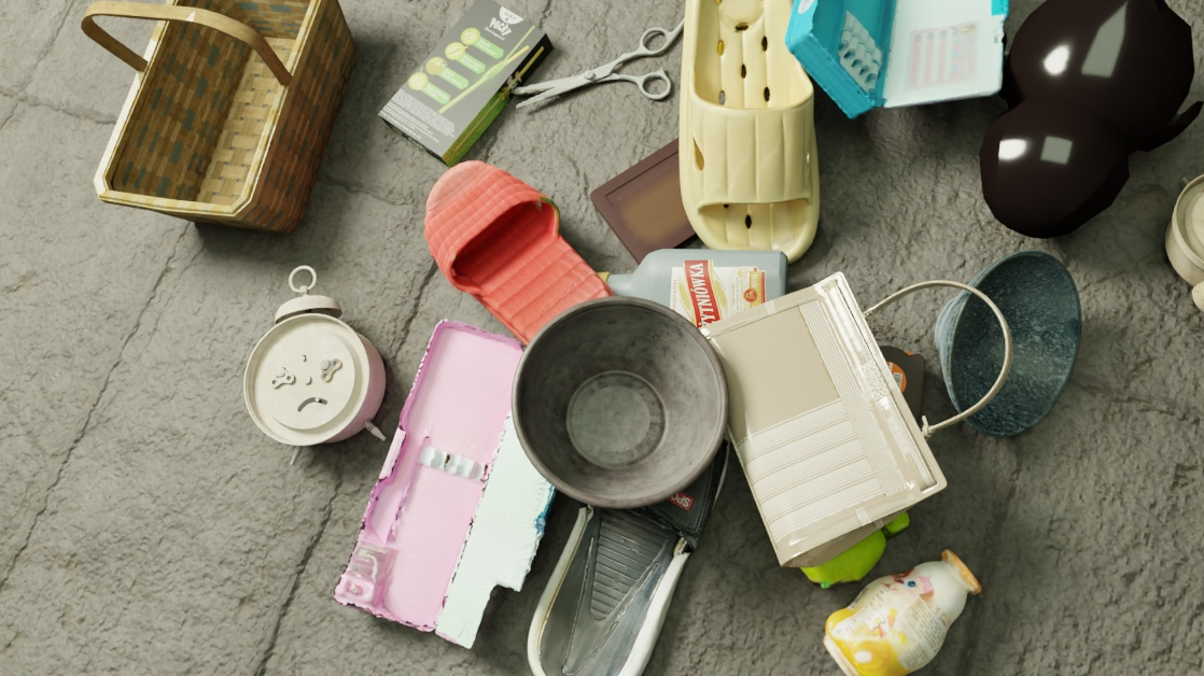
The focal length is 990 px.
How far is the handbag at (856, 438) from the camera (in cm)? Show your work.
Edge pixels: (731, 446), (1009, 330)
True size across the view ≈ 20.4 cm
Size in pixels = √((1009 - 731)² + (446 - 330)²) = 301 px
Depth = focal length · true size / size in pixels = 990 · 20.4 / 301 = 67.1 cm
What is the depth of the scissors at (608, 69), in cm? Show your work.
Edge pixels: (516, 106), (681, 33)
True size across the view ≈ 16.2 cm
Size in pixels = √((681 - 516)² + (106 - 33)²) = 180 px
Depth = focal length · true size / size in pixels = 990 · 16.2 / 180 = 89.1 cm
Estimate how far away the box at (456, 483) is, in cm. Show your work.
Edge pixels: (514, 340), (407, 626)
True size across the view ≈ 23.3 cm
Size in pixels = √((514 - 407)² + (626 - 340)²) = 305 px
Depth = focal length · true size / size in pixels = 990 · 23.3 / 305 = 75.6 cm
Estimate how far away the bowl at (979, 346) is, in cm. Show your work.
Edge pixels: (1011, 254), (1011, 436)
True size across the view ≈ 13.3 cm
Size in pixels = 436 - 254 = 182 px
Depth = focal length · true size / size in pixels = 990 · 13.3 / 182 = 72.3 cm
